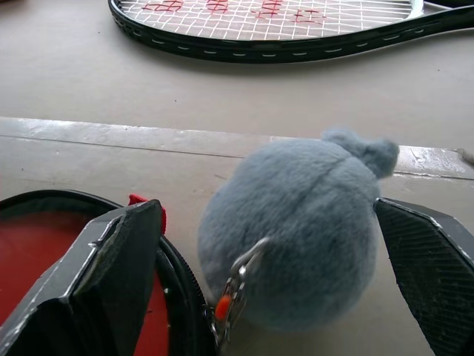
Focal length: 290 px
A grasp on the fuzzy ball charm requires a jaw opening of about 5.8 centimetres.
Seen from the camera, the fuzzy ball charm lies at a depth of 8.8 centimetres.
